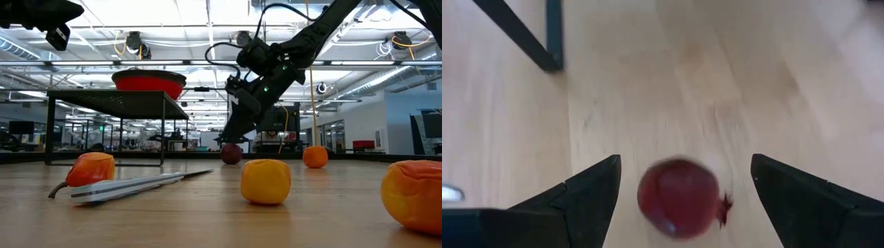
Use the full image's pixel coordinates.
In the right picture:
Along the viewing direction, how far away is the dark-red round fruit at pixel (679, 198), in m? The camera is 0.116 m from the dark-red round fruit at pixel (679, 198).
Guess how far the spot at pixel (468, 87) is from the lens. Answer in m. About 0.201 m.
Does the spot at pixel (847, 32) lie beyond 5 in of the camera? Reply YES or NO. YES
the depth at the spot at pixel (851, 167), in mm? Roughly 155 mm from the viewpoint.
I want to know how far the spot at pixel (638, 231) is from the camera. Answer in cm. Close to 14.7 cm.
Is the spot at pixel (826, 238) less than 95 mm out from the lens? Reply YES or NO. YES
